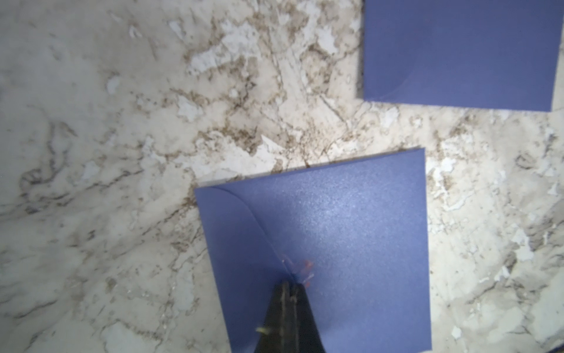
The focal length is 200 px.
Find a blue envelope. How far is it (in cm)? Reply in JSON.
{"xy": [327, 227], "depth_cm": 9.1}
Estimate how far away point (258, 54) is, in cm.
8.0
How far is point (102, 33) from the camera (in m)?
0.073
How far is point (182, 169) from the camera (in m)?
0.083
